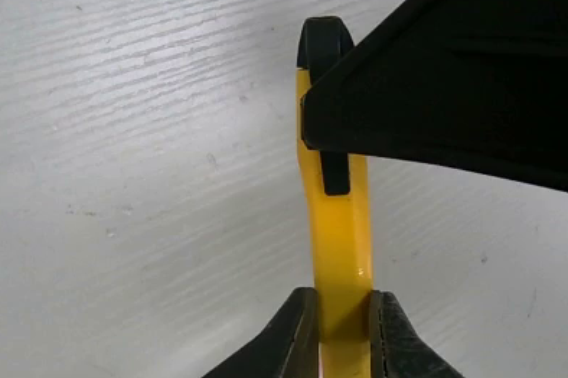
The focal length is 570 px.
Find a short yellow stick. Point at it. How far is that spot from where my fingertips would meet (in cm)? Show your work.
Where the fingertips would meet: pixel (346, 302), depth ≈ 14.9 cm
Short yellow stick: pixel (339, 233), depth ≈ 14.1 cm
Ahead = object depth - fingertip depth = 14.1 - 14.9 = -0.8 cm
Right of the fingertips ≈ -0.1 cm
Down from the fingertips ≈ -1.8 cm
Total distance = sqrt(ahead^2 + right^2 + down^2) = sqrt((-0.8)^2 + (-0.1)^2 + (-1.8)^2) = 2.0 cm
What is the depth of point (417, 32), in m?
0.111
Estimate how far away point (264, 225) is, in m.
0.208
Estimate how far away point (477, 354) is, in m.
0.247
